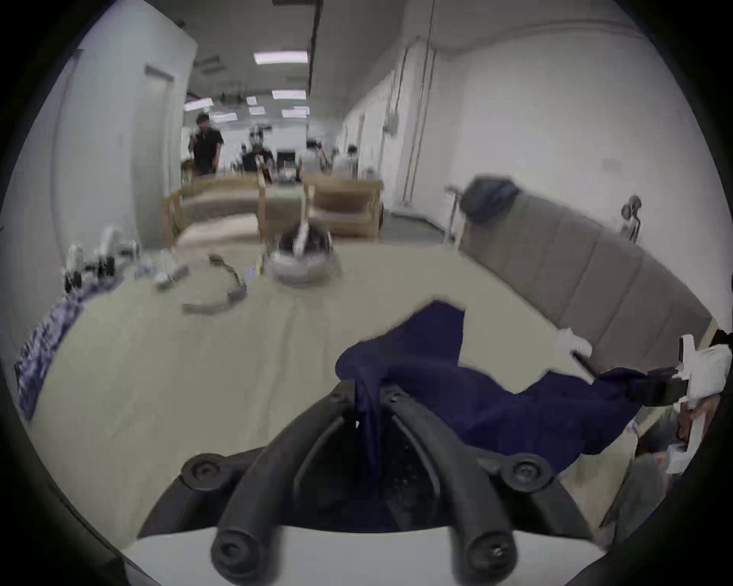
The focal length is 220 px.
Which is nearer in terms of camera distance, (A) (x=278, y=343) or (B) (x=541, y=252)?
(A) (x=278, y=343)

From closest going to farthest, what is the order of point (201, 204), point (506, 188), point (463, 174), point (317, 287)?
point (317, 287)
point (506, 188)
point (201, 204)
point (463, 174)

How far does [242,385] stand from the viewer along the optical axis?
11.80 inches

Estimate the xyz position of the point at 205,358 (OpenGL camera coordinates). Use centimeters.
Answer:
(-29.9, -12.1, -32.1)

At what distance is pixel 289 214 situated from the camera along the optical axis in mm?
1690

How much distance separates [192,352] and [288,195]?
5.778 feet

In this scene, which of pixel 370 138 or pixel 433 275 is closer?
pixel 433 275

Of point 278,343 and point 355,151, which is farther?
point 355,151

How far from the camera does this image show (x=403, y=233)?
9.813 ft

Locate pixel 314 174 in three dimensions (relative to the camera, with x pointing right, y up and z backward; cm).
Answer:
(-32.7, 74.9, -121.0)

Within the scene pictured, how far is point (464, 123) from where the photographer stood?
230.2 centimetres

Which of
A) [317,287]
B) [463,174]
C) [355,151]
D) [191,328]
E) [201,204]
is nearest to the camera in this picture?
[191,328]

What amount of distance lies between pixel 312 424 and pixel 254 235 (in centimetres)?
110.5

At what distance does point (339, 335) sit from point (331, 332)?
0.020m

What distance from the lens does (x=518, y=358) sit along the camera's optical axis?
431 mm

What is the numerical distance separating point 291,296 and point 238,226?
829mm

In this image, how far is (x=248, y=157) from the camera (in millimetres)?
2461

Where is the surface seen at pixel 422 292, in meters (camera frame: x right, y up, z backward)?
(0.164, 0.003, -0.630)

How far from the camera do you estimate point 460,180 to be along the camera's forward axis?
269.2 centimetres

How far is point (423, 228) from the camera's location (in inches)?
134.53

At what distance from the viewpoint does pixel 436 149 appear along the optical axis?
301.5 cm

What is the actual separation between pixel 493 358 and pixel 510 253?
52.0cm

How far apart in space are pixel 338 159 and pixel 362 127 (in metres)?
2.051
